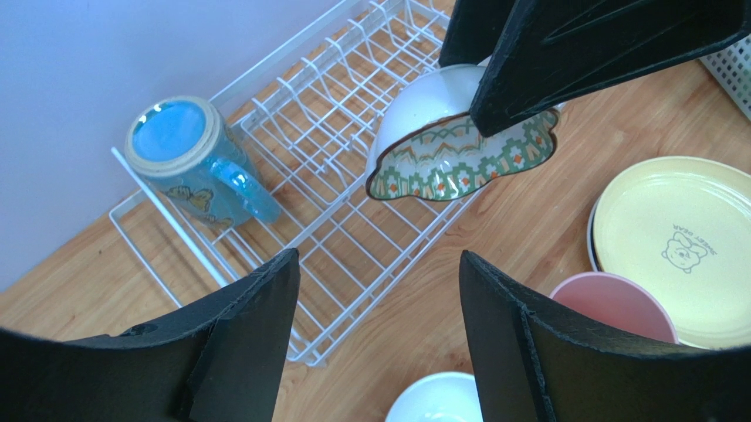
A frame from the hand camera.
fingertips to the small white bowl located at (439, 399) along approach axis: 0.008 metres.
the pink tumbler offset left or right of the jaws: Right by 0.168 metres.
fingertip distance (the scalloped glazed bowl located at (434, 160)): 0.050 metres.
the pink tumbler ahead of fingertips along the gripper's axis: 0.058 metres.
the small white bowl located at (439, 399) left/right from fingers: Right by 0.051 metres.
